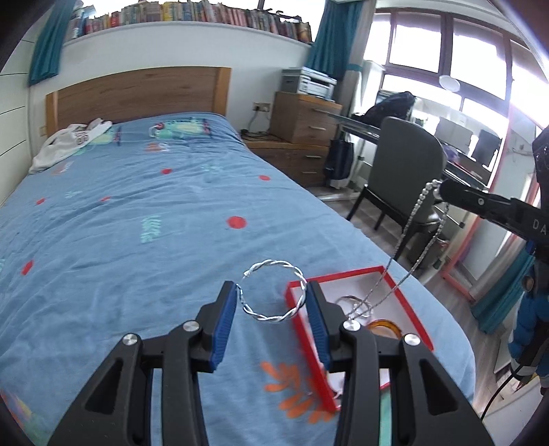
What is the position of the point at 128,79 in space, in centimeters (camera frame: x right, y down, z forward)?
(-104.1, -109.8, 95.2)

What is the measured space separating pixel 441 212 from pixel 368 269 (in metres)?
1.342

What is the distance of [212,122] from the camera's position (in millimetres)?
1182

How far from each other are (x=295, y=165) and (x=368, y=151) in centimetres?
68.9

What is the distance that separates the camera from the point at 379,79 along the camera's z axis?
1.502m

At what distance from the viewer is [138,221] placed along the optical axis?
420 millimetres

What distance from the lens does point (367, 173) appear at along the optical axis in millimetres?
1716

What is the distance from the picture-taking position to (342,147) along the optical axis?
5.027ft

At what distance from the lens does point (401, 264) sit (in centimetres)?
124.6

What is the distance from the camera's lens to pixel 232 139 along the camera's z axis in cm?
118.5

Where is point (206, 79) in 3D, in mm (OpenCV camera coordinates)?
(-504, -1166, 1258)

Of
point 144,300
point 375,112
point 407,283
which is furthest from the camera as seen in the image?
point 375,112

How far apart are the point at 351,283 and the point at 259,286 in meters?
0.173

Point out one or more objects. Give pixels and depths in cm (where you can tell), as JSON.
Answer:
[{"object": "dark chair", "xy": [405, 164], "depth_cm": 82.1}, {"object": "shallow red-rimmed tray", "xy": [398, 294], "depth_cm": 32.7}, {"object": "beaded silver chain", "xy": [415, 219]}, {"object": "twisted silver wire bangle", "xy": [274, 291]}, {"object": "silver ring-like bangle", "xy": [353, 302]}, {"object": "amber bangle", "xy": [384, 327]}]

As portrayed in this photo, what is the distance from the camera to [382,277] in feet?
1.183

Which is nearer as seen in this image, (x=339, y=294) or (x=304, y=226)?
(x=339, y=294)

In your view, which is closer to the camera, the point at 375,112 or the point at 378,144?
the point at 378,144

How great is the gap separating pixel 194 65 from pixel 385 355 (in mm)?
1845
